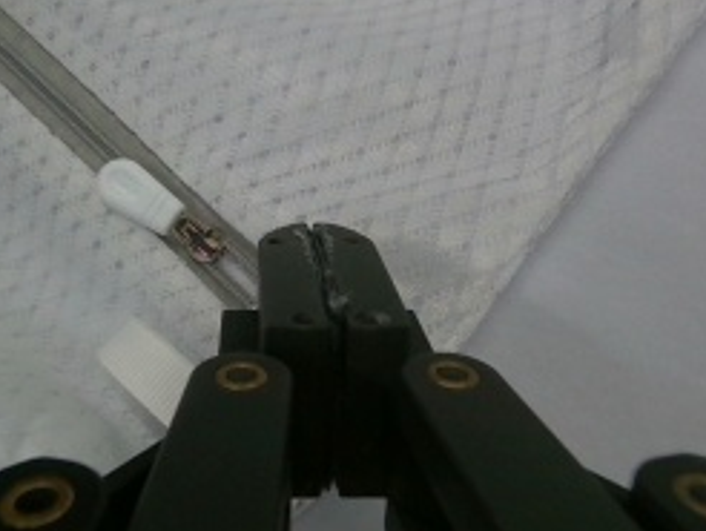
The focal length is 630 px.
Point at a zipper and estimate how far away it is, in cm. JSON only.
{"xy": [205, 239], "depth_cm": 11.2}
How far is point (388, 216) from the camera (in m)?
0.115
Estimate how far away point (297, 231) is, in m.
0.100
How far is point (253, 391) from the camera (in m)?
0.068
